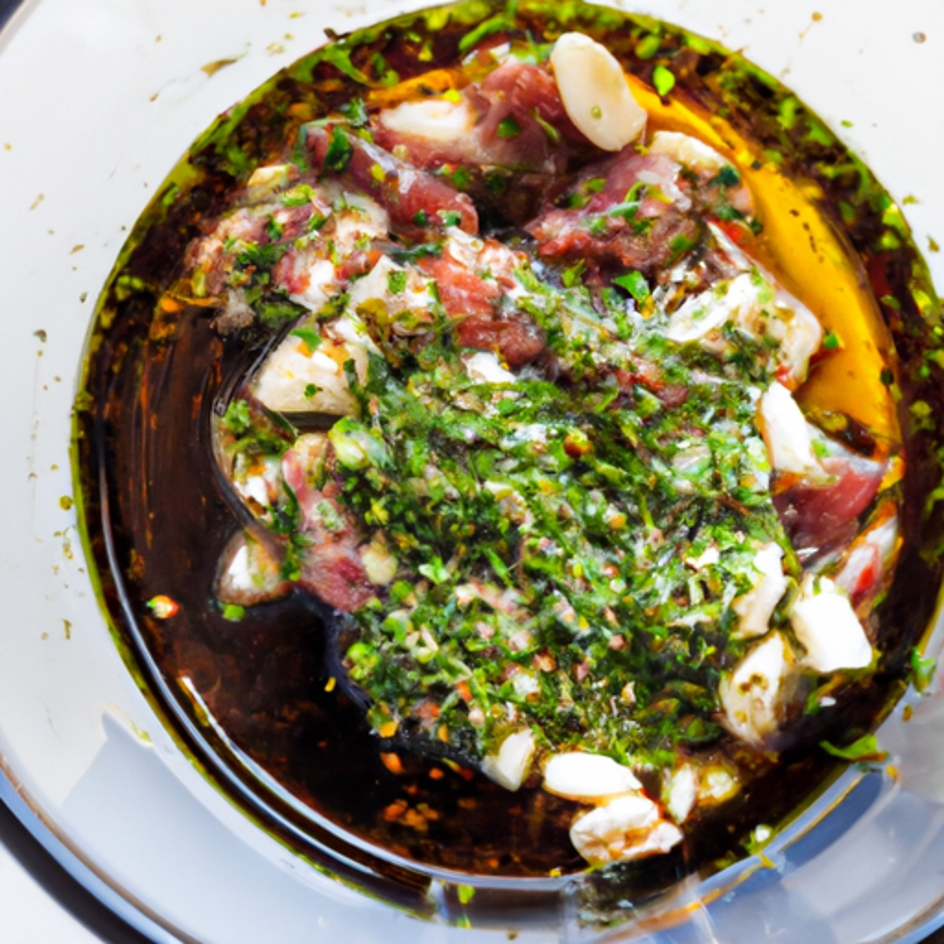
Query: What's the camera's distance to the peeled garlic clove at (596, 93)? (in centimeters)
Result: 21.0 cm
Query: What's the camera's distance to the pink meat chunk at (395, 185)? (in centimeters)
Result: 21.2 cm
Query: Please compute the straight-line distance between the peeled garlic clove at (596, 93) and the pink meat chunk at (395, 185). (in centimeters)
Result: 4.6 cm
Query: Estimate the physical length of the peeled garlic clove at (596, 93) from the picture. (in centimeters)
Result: 2.6 cm
